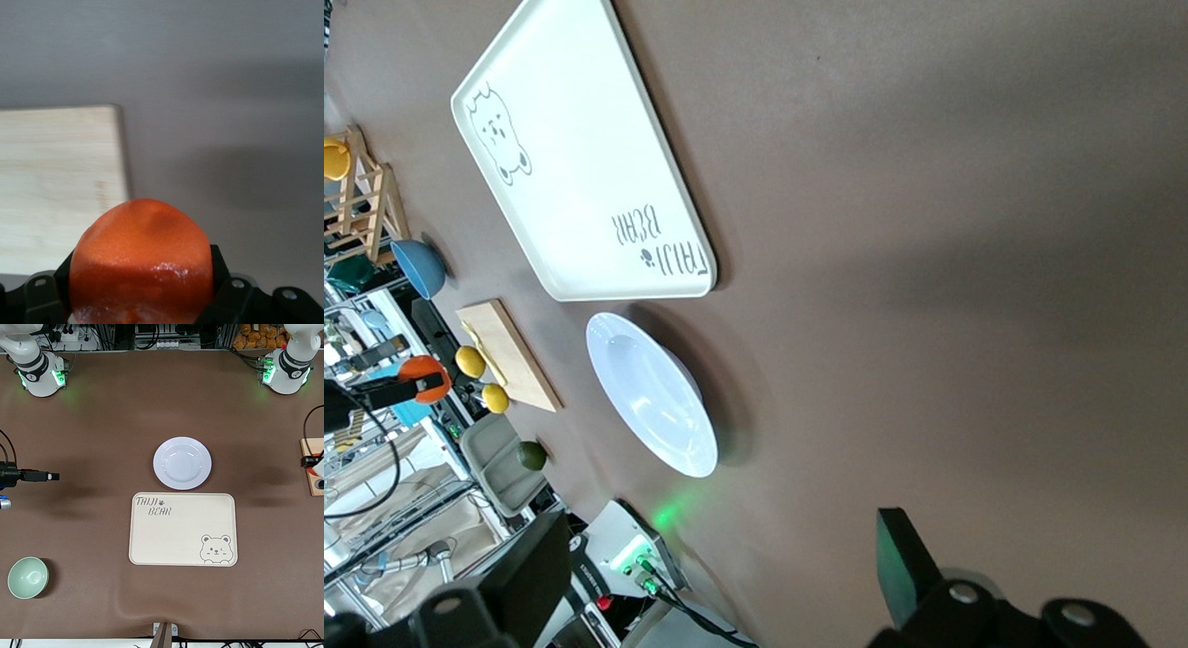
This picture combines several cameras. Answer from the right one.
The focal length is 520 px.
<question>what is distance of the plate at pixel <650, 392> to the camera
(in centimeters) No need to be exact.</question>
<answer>64 cm.</answer>
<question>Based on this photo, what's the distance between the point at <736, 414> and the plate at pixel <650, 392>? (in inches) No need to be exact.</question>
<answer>It's about 6 in.</answer>
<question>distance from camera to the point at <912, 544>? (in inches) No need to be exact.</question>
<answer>It's roughly 5 in from the lens.</answer>
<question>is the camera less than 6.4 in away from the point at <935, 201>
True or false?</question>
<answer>false</answer>
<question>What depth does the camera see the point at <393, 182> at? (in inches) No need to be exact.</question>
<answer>41 in from the camera.</answer>
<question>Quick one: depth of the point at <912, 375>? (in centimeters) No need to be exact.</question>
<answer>That's 34 cm.</answer>
